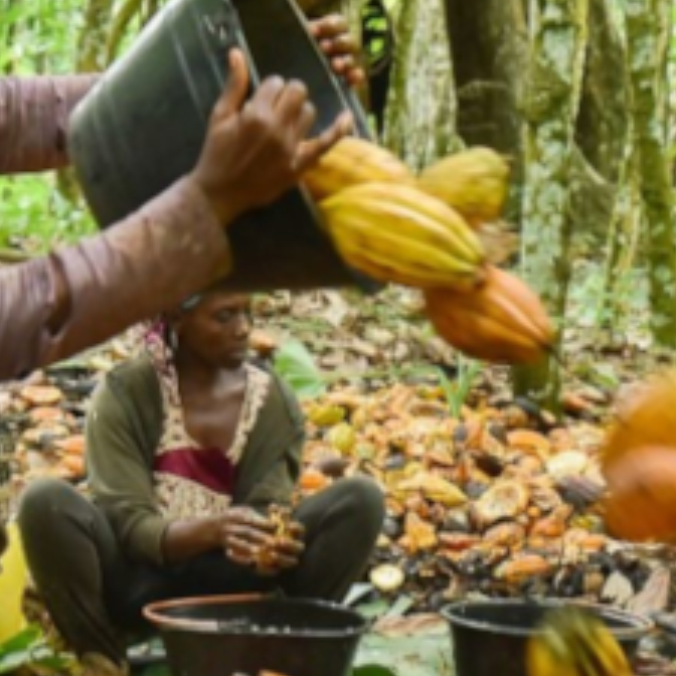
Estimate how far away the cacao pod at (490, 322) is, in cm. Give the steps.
Edges: (427, 316), (549, 316)
True size ~ 11.2 cm
Size in pixels = 549 - 427 = 122 px
Focal length ~ 2020 px
Depth = focal length * true size / size in pixels = 2020 * 11.2 / 122 = 185.4 cm
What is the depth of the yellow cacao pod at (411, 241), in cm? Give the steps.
Edges: (321, 216), (483, 248)
True size ~ 14.7 cm
Size in pixels = sqrt((483 - 321)**2 + (248 - 216)**2) = 165 px
Depth = focal length * true size / size in pixels = 2020 * 14.7 / 165 = 180.0 cm
